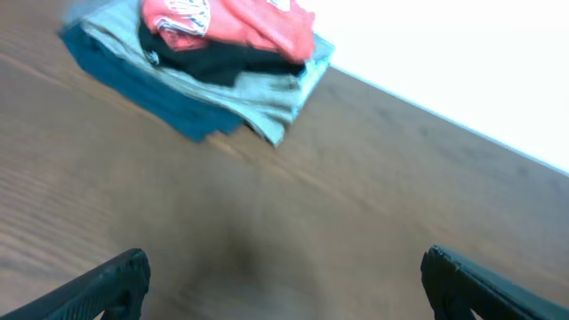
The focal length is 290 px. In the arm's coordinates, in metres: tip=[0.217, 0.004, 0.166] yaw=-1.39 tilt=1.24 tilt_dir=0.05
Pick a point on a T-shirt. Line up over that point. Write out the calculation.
T-shirt: at (258, 25)
Spot straight below the gripper: below the picture
Error right in the picture ≈ -0.015 m
Error up in the picture ≈ 0.316 m
Picture right, in the arm's axes = (cos(yaw), sin(yaw)) = (cos(-1.39), sin(-1.39)) = (0.180, -0.984)
Picture up, in the arm's axes = (-sin(yaw), cos(yaw)) = (0.984, 0.180)
Move = error right · picture right + error up · picture up = -0.015 · (0.180, -0.984) + 0.316 · (0.984, 0.180) = (0.308, 0.072) m
Target = tip + move = (0.217, 0.004) + (0.308, 0.072) = (0.525, 0.076) m
Length of the move = √(0.308² + 0.072²) = 0.316 m
Lined up already (within 0.02 m)? 0.316 ≥ 0.02, so no
